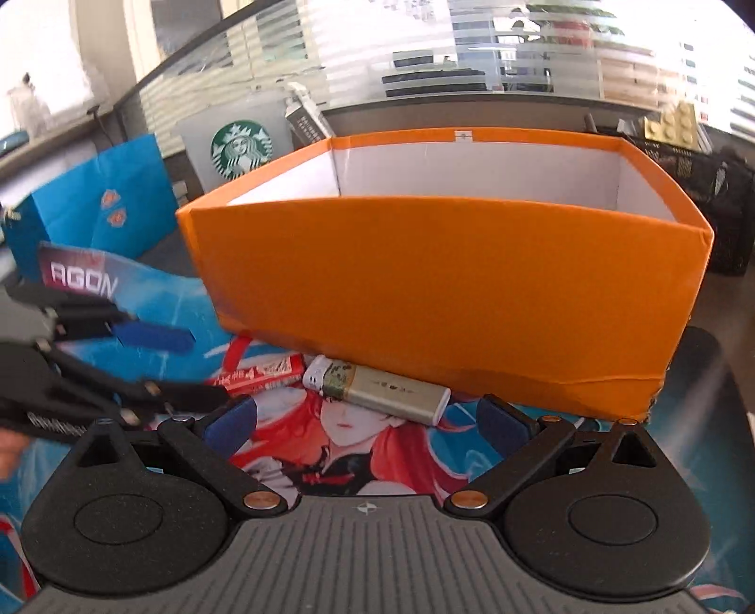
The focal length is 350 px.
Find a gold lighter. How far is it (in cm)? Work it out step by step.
Pixel: (378, 388)
Edges: (370, 409), (380, 370)
Apparent size = √((380 - 370)² + (409 - 370)²) = 40 px
Actual size ≈ 2.2 cm
Depth = focal length · actual size / apparent size = 350 · 2.2 / 40 = 19.3 cm
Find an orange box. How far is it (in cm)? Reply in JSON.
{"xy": [448, 279], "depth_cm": 13.8}
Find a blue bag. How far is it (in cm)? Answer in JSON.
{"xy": [95, 208], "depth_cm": 41.2}
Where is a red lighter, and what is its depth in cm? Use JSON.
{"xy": [262, 376], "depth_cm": 20.4}
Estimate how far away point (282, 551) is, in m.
0.042
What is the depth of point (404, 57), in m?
0.357
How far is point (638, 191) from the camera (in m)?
0.173
